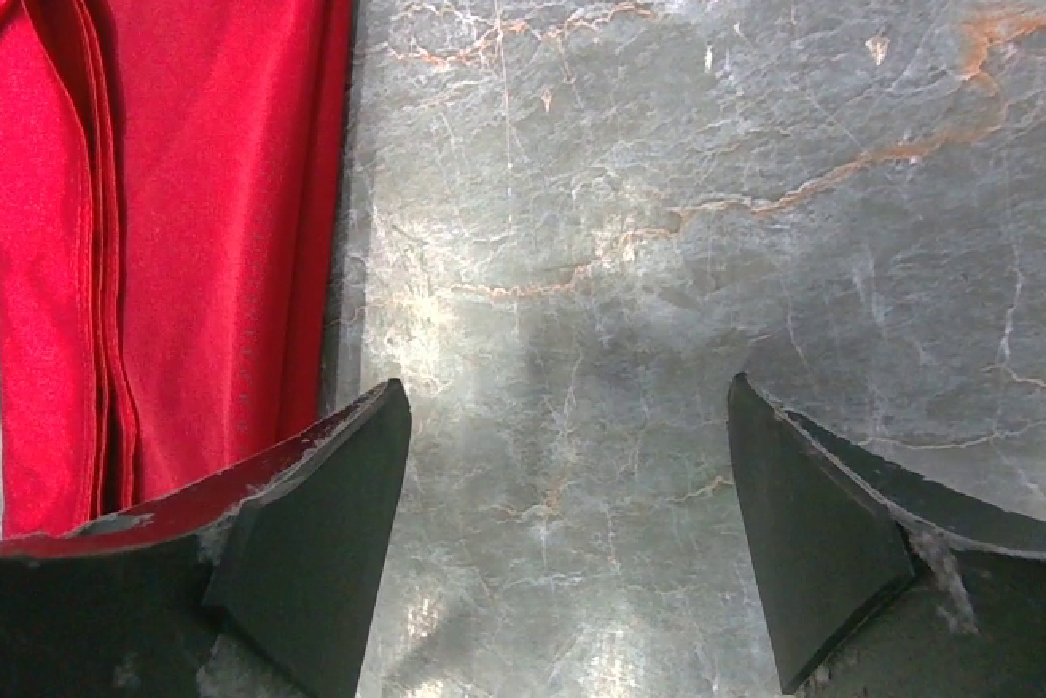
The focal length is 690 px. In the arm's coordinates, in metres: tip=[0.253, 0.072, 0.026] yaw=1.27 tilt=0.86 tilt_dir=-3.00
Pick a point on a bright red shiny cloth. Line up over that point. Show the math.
Bright red shiny cloth: at (153, 56)
Going straight down, the gripper lands at: (605, 376)
Gap right in the picture ≈ -0.155 m
Gap up in the picture ≈ 0.090 m
Picture right, in the arm's axes = (cos(yaw), sin(yaw)) = (cos(1.27), sin(1.27)) = (0.296, 0.955)
Picture up, in the arm's axes = (-sin(yaw), cos(yaw)) = (-0.955, 0.296)
Move = gap right × picture right + gap up × picture up = -0.155 × (0.296, 0.955) + 0.090 × (-0.955, 0.296) = (-0.132, -0.121) m
Target = tip + move = (0.253, 0.072) + (-0.132, -0.121) = (0.121, -0.049) m
Distance to move = √((-0.132)² + (-0.121)²) = 0.179 m
Lined up already (within 0.02 m)? 0.179 ≥ 0.02, so no
